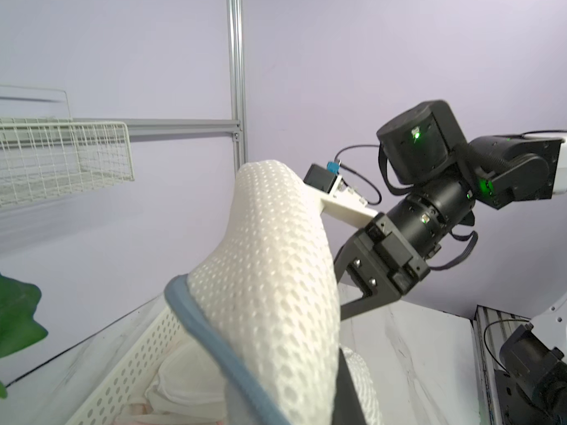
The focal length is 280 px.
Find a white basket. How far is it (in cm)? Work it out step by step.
Position in the image: (1, 161)
Endpoints: (32, 119), (32, 201)
Size in pixels = 201 − 119 = 82 px
Physical size ≈ 12.0 cm
Depth = focal length × physical size ÷ size in pixels = 280 × 12.0 ÷ 82 = 41.0 cm
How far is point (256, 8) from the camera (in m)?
0.740
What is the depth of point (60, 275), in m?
0.497
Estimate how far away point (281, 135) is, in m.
0.813
